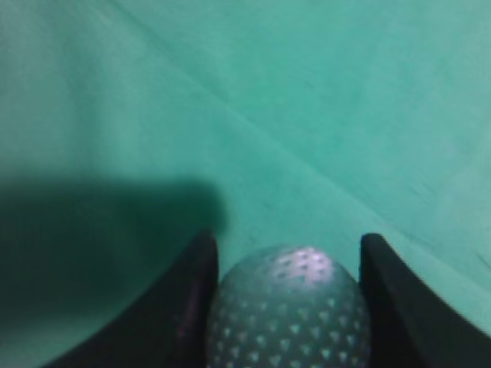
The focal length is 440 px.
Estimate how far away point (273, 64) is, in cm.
18.5
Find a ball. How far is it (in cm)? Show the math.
Position in the image: (289, 309)
Endpoints: (210, 307), (366, 307)
Apparent span = 366 - 210 = 156 px
Real span: about 3.5 cm
Depth = focal length * real span / apparent span = 440 * 3.5 / 156 = 9.9 cm
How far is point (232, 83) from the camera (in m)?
0.186
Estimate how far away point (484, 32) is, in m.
0.182
